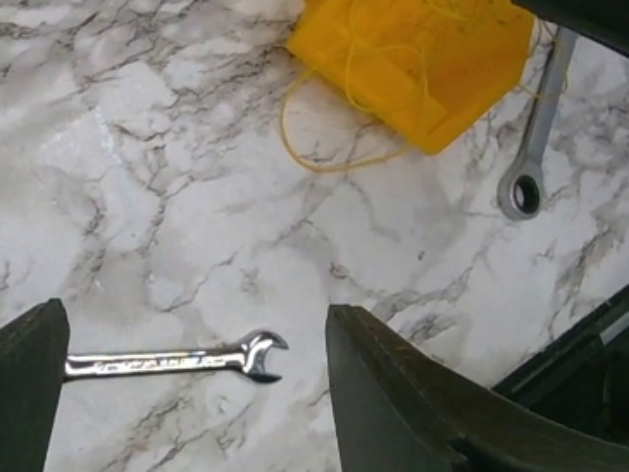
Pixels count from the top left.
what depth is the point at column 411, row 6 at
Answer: 0.460m
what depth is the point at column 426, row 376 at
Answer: 0.102m
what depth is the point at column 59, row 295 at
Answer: 0.313m
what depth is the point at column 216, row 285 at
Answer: 0.364m
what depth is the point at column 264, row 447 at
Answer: 0.372m
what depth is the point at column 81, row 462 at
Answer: 0.312m
